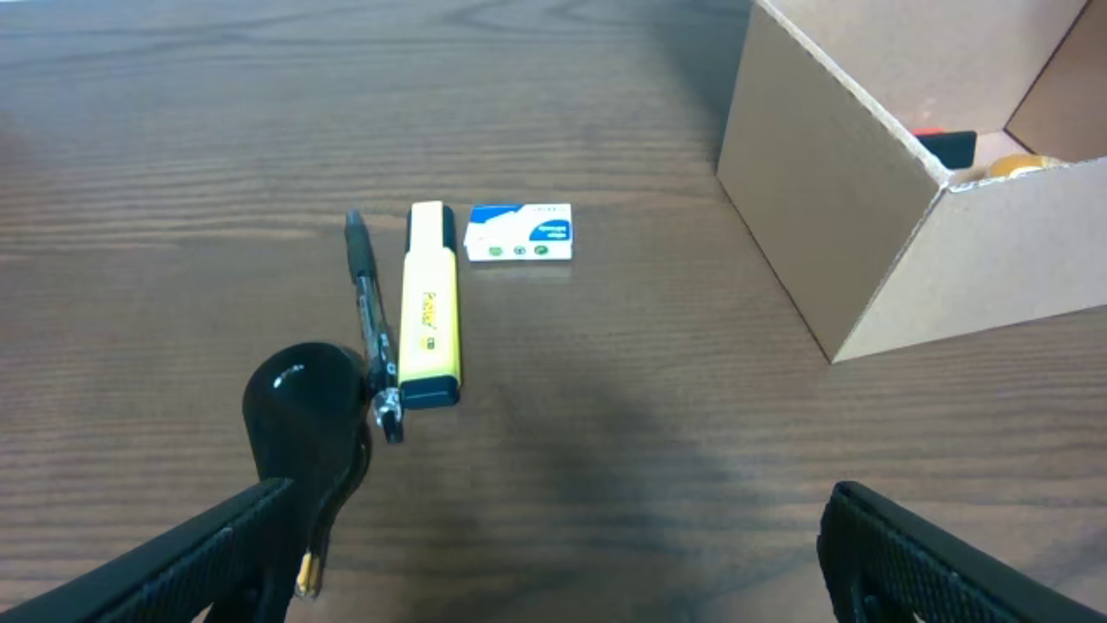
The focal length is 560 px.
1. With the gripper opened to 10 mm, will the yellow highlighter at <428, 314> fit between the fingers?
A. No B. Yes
A
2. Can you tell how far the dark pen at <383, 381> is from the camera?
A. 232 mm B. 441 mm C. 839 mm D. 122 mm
A
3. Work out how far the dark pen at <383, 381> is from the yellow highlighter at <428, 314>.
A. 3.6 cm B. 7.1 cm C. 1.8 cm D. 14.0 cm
A
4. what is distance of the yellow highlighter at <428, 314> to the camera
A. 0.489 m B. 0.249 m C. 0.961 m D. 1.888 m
B
